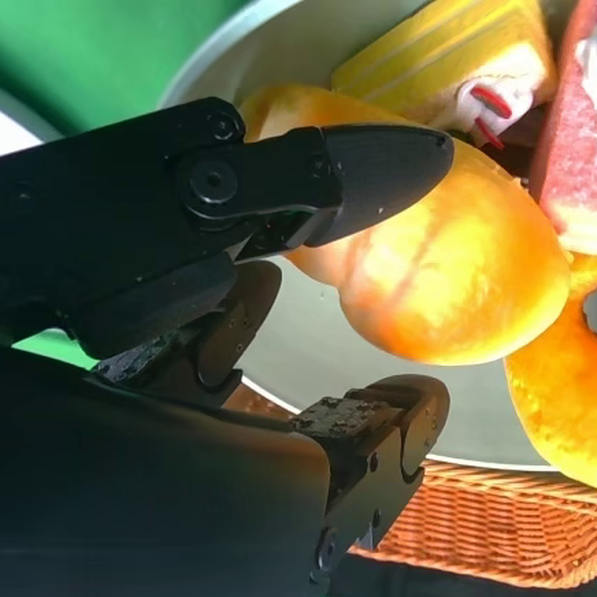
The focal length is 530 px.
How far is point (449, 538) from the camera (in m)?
0.413
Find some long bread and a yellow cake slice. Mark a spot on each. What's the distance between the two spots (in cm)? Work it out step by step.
Long bread: at (453, 266), depth ≈ 12.3 cm
Yellow cake slice: at (453, 56), depth ≈ 14.2 cm
Gap in the image plane ≈ 5.9 cm
Depth gap = 14.2 - 12.3 = 1.9 cm
Straight-line distance = √(gap in the image plane² + depth gap²) = √(5.9² + 1.9²) = 6.2 cm
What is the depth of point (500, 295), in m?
0.126
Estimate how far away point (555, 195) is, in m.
0.133
